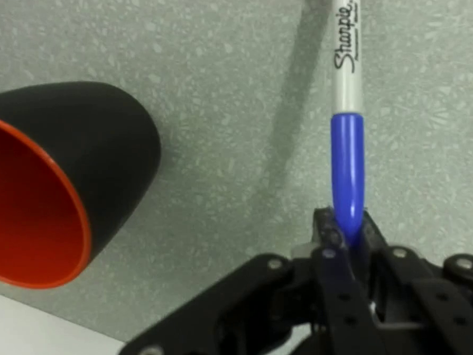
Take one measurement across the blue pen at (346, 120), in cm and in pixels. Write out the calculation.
Real span ≈ 1.2 cm
Endpoints: (330, 121), (363, 120)
Span in pixels = sqrt((363 - 330)^2 + (121 - 120)^2) = 33 px
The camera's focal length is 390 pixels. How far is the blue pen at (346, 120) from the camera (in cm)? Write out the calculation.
Distance = focal length * real span / span in pixels = 390 * 1.2 / 33 = 14.2 cm
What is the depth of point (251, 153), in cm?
22.3
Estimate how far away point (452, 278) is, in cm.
11.7
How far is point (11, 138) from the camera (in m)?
0.22
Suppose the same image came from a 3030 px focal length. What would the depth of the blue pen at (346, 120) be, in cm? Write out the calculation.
Distance = focal length * real span / span in pixels = 3030 * 1.2 / 33 = 110.2 cm
